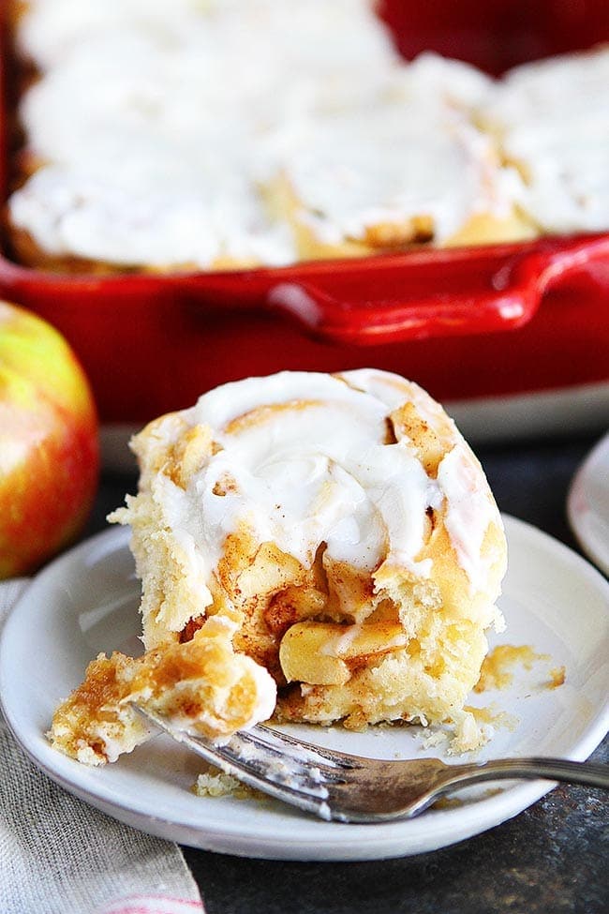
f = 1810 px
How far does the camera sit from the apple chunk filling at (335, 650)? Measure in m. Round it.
0.39 meters
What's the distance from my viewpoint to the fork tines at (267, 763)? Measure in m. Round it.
0.37 meters
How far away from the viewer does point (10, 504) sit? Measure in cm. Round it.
46 centimeters
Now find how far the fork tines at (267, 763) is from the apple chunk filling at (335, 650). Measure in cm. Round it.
3 centimeters
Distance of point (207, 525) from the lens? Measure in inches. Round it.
16 inches
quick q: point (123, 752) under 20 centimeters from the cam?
no
